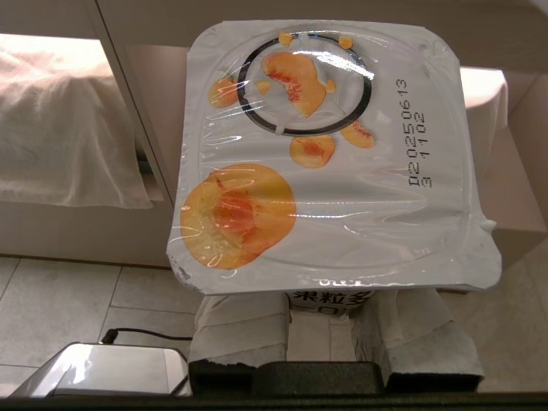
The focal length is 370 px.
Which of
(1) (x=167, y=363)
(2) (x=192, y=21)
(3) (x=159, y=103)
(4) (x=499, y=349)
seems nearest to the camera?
(2) (x=192, y=21)

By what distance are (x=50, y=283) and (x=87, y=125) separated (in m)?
0.643

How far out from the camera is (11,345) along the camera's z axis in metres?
1.051

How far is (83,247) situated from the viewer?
3.515 feet

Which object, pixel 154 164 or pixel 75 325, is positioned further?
pixel 75 325

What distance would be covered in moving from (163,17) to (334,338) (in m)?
0.929

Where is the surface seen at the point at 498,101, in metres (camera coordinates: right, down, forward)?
(0.421, -0.195, 0.686)

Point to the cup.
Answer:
(335, 166)

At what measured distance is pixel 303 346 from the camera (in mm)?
1067

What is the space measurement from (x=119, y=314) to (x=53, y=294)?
0.723ft

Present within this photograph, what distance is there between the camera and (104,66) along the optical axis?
0.734 m

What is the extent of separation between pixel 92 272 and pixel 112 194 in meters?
0.465

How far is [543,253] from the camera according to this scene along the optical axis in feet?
4.070

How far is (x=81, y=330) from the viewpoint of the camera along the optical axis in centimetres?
107.8

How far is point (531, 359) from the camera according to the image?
1.060 meters

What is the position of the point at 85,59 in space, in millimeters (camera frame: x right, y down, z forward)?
(-378, -294, 749)

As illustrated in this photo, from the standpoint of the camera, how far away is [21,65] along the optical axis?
77.2 cm

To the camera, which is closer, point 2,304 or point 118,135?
point 118,135
